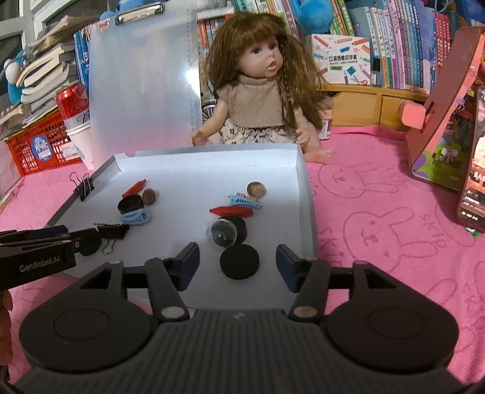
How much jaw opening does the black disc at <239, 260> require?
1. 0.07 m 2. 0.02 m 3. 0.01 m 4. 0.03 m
4.

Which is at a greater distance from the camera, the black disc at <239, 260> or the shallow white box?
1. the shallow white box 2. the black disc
1.

